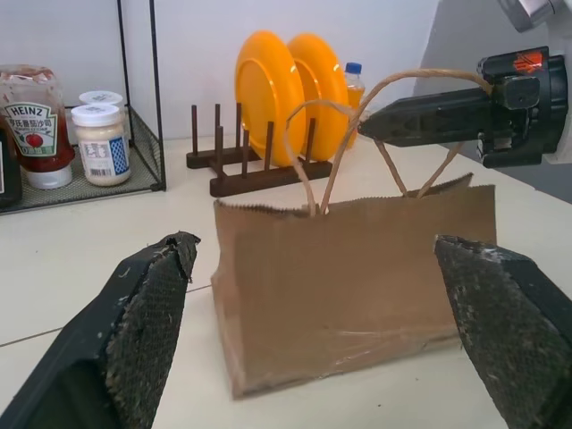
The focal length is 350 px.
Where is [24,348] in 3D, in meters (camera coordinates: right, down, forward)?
(-0.196, 0.099, 0.263)

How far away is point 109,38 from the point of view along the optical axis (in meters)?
0.520

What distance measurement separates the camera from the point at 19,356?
0.257 metres

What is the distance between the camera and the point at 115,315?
62 millimetres

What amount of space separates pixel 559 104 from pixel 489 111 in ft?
0.107

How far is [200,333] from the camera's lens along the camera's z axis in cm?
28.7

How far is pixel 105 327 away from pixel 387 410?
0.241m

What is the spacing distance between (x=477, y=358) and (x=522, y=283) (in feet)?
0.078

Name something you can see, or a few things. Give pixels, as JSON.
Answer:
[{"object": "bag", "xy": [357, 277]}]

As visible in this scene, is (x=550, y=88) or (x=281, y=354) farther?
(x=281, y=354)

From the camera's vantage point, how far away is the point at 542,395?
6.2cm

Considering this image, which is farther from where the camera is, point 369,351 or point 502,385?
point 369,351

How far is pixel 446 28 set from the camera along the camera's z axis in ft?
2.512

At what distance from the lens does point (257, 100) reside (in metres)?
0.488

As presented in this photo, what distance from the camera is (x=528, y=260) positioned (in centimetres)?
7.5

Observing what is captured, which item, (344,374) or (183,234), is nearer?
(183,234)

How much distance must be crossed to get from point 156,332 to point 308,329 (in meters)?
0.180

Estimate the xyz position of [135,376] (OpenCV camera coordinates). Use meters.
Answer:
(-0.028, 0.030, 0.065)
